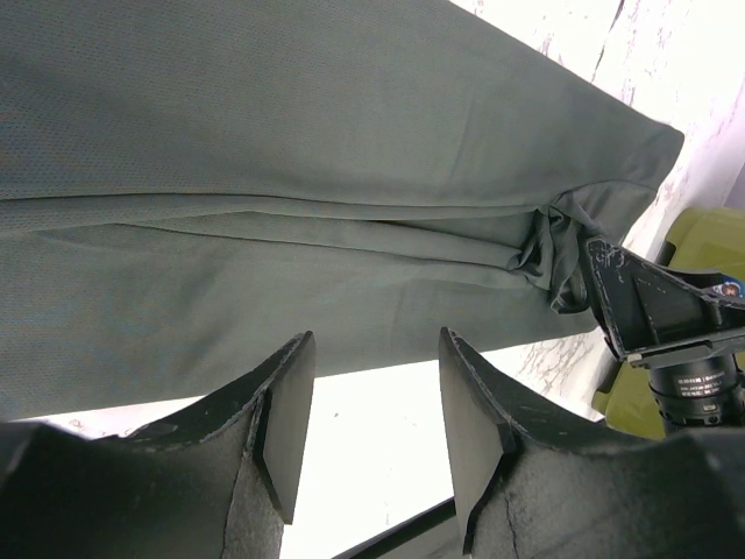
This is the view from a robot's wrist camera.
Say whether the arm needs to shift left or right to align with the cloth seen at <234, 175>.
a) left b) right
Answer: a
how far in front of the tool tip is the cloth seen at <234, 175>, along the approach
a) 8.7 cm b) 5.1 cm c) 1.8 cm d) 3.0 cm
Answer: a
